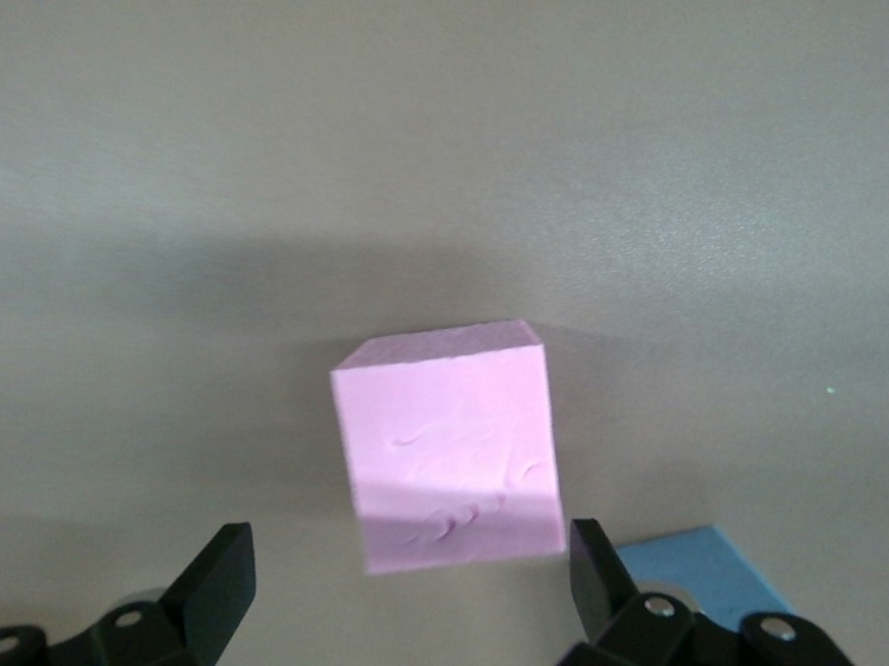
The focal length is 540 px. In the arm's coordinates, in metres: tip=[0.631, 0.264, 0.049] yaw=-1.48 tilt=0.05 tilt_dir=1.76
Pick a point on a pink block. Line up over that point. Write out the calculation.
Pink block: at (447, 444)
Spot straight below the gripper: (412, 530)
Offset right in the picture ~ 0.012 m
Offset up in the picture ~ 0.029 m
Picture right, in the arm's axes = (cos(yaw), sin(yaw)) = (cos(-1.48), sin(-1.48)) = (0.091, -0.996)
Picture up, in the arm's axes = (-sin(yaw), cos(yaw)) = (0.996, 0.091)
Move = offset right * picture right + offset up * picture up = 0.012 * (0.091, -0.996) + 0.029 * (0.996, 0.091) = (0.030, -0.009) m
Target = tip + move = (0.631, 0.264) + (0.030, -0.009) = (0.661, 0.255) m
Distance to move = sqrt(0.030**2 + (-0.009)**2) = 0.031 m
Lined up before the move (within 0.02 m)? 0.031 >= 0.02, so no
